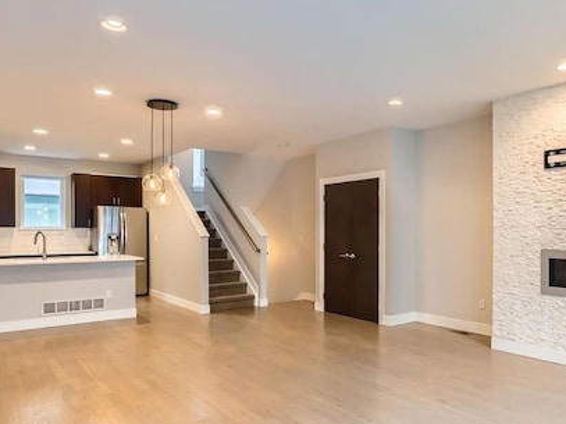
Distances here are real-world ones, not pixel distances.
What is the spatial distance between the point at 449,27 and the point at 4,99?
14.8 feet

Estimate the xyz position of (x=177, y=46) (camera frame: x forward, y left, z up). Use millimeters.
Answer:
(3580, 786, 1243)

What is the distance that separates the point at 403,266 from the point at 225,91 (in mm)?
3335

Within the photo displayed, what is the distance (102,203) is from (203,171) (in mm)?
2104

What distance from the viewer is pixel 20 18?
319cm

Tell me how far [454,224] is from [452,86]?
206 centimetres

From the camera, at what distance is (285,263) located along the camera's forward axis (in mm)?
8615

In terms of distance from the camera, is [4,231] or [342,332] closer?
[342,332]

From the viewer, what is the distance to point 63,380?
3964mm

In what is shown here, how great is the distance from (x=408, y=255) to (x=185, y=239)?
3.73 metres

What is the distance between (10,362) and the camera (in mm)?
4575

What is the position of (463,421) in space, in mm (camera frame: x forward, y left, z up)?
(2852, -1226, -1424)

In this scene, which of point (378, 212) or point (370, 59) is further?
point (378, 212)

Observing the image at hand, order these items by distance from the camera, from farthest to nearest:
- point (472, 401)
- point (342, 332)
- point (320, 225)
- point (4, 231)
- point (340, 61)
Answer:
point (4, 231)
point (320, 225)
point (342, 332)
point (340, 61)
point (472, 401)

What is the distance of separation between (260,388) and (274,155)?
5.36 metres

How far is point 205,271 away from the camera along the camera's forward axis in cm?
716

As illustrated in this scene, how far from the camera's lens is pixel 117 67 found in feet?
13.2

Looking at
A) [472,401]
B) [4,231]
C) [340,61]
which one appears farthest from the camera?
[4,231]

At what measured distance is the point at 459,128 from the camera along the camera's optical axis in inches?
227

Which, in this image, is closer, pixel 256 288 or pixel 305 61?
pixel 305 61

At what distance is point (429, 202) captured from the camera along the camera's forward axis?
6110mm

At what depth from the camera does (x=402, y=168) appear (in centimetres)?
612

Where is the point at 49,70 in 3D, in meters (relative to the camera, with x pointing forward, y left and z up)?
(4.14, 1.99, 1.20)
